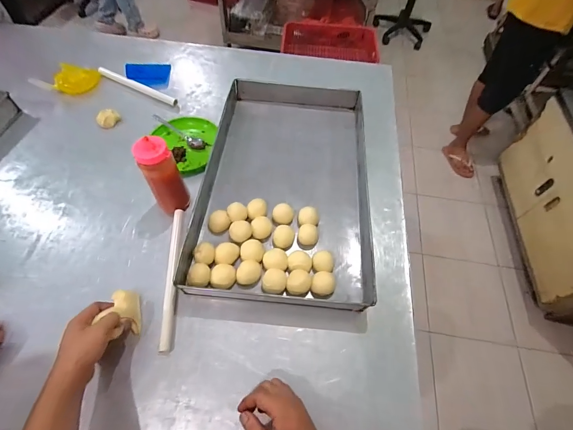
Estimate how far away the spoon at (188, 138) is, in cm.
80.0
